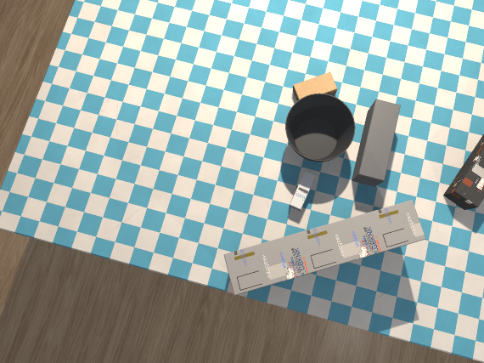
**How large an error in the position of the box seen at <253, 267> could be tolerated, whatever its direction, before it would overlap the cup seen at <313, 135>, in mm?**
81

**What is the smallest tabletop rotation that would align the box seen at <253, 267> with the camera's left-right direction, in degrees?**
15

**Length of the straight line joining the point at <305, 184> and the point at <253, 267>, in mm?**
155

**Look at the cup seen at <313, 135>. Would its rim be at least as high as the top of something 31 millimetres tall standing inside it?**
yes

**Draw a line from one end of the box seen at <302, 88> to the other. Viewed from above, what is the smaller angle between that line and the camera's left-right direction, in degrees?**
20

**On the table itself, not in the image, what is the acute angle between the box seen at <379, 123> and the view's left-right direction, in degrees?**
74

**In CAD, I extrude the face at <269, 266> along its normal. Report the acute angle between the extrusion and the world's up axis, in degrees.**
0

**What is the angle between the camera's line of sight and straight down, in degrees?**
10

